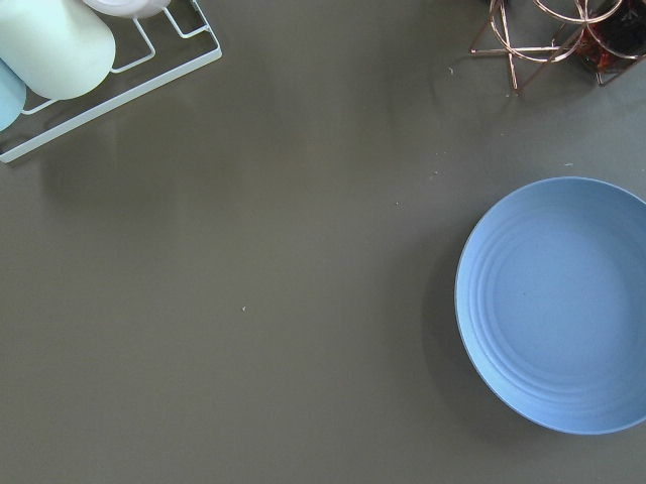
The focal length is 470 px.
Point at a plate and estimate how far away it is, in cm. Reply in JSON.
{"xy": [550, 281], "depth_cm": 43.6}
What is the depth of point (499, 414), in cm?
41.8
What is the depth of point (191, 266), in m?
0.421
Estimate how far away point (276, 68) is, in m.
0.454
